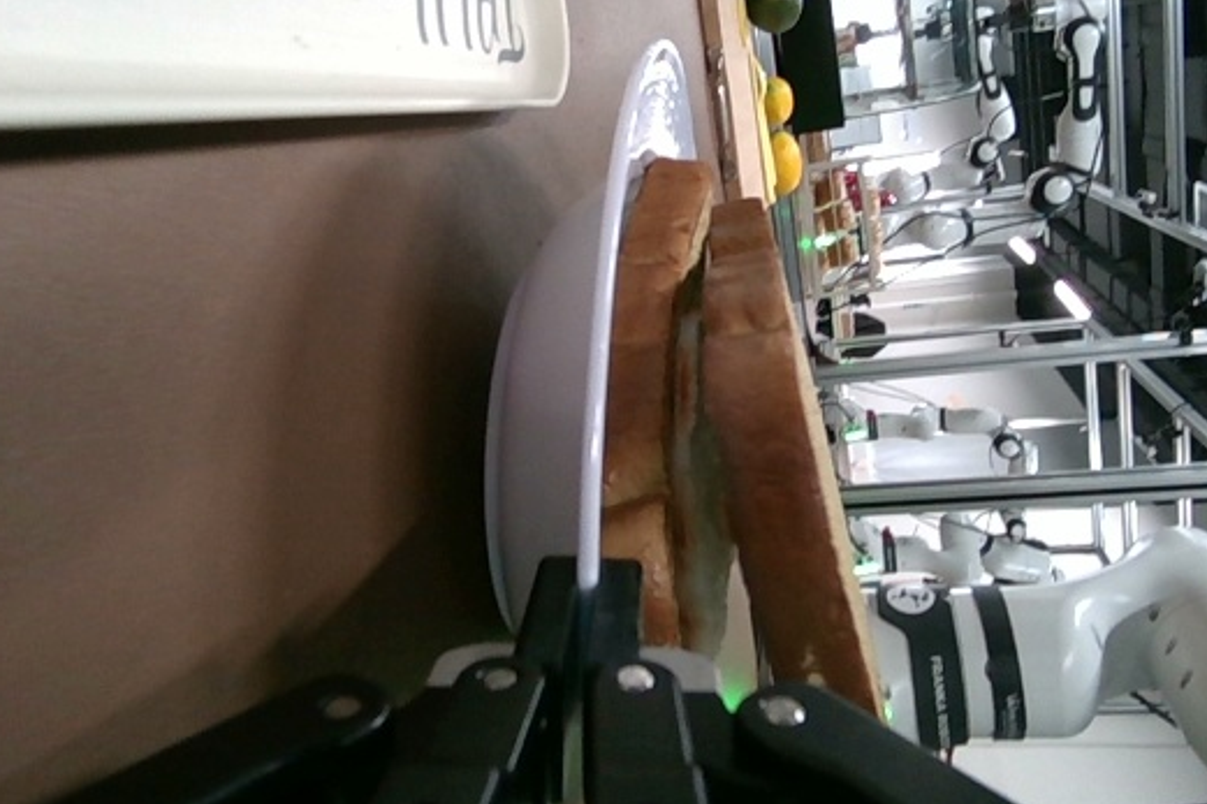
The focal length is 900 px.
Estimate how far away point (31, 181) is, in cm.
10.7
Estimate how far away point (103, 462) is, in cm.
11.3
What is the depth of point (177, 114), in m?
0.12
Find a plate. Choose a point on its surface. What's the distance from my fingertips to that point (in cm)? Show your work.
Where the fingertips would meet: at (588, 641), depth ≈ 16.4 cm
Plate: at (547, 406), depth ≈ 17.5 cm
Ahead = object depth - fingertip depth = 17.5 - 16.4 = 1.1 cm
Right of the fingertips ≈ -0.8 cm
Down from the fingertips ≈ -4.2 cm
Distance = √(ahead² + right² + down²) = √(1.1² + (-0.8)² + (-4.2)²) = 4.4 cm
